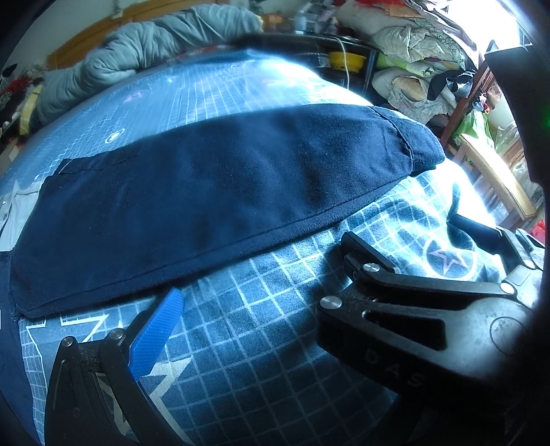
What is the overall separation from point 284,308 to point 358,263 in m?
0.045

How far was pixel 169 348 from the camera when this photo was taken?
9.4cm

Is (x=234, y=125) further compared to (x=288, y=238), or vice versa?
(x=234, y=125)

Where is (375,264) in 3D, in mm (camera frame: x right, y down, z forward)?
(45, 16, 86)

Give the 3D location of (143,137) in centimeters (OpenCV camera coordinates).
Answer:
(-18.0, -12.5, 23.3)

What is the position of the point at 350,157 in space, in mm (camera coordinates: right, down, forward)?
(60, -55, 153)

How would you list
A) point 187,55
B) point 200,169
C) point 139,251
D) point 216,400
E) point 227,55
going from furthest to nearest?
point 187,55, point 227,55, point 200,169, point 139,251, point 216,400

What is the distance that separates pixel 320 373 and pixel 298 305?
0.131 feet

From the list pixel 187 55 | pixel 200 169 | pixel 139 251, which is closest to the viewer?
pixel 139 251

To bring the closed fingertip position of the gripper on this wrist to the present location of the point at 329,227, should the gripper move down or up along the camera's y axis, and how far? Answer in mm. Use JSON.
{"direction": "up", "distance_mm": 35}

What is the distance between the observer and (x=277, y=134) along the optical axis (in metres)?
0.170

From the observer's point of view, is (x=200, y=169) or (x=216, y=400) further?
(x=200, y=169)

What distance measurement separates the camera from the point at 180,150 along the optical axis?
0.165 meters

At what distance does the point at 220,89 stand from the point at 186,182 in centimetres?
28.8

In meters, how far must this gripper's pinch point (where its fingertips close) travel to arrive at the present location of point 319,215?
0.052

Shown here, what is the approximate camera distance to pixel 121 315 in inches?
4.05

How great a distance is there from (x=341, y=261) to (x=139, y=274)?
12.5cm

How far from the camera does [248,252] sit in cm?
12.1

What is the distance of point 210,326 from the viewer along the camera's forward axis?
0.338ft

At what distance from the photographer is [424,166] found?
0.536 feet

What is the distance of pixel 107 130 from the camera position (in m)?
0.274

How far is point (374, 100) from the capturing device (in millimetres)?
1004

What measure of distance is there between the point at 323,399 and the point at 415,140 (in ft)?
0.755

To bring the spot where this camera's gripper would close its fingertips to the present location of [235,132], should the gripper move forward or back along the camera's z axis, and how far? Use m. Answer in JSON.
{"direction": "forward", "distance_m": 0.043}

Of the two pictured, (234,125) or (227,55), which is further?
(227,55)

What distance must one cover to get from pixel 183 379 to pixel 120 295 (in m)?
0.066

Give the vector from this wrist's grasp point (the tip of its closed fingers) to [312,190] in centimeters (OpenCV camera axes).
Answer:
(2.6, -6.0, 0.9)
